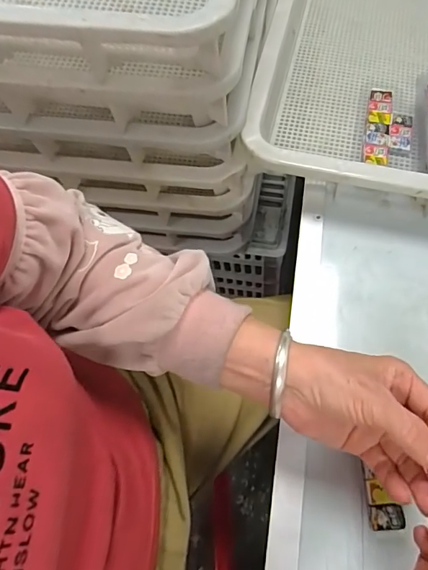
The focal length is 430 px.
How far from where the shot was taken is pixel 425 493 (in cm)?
27.1

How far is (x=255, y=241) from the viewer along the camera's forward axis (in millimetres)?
712

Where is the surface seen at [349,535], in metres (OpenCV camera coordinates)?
(0.108, 0.186, 0.353)

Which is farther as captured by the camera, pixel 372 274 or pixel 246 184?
pixel 246 184

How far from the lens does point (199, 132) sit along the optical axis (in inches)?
16.37

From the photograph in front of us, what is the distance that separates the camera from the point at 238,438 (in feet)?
1.682

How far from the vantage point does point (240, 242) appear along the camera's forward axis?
64.2 centimetres

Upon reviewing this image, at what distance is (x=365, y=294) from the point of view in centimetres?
42.6

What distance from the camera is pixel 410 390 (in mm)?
293

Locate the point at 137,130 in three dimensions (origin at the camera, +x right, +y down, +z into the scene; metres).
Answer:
(-0.071, -0.156, 0.423)

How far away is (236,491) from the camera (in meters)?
0.958

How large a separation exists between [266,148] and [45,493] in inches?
12.71

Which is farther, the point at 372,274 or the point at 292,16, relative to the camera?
the point at 292,16

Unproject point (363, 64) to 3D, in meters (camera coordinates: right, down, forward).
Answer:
(0.196, -0.290, 0.508)

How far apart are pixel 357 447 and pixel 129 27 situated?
1.139 feet

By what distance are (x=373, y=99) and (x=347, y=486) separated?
0.406m

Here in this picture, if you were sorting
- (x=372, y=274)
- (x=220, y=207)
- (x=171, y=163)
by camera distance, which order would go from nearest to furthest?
1. (x=372, y=274)
2. (x=171, y=163)
3. (x=220, y=207)

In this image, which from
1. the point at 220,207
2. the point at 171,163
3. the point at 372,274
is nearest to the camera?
the point at 372,274

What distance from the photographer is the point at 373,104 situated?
0.470m

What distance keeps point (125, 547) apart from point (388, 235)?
35.5 cm

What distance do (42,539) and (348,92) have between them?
1.634 feet

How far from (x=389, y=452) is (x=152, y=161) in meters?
0.369
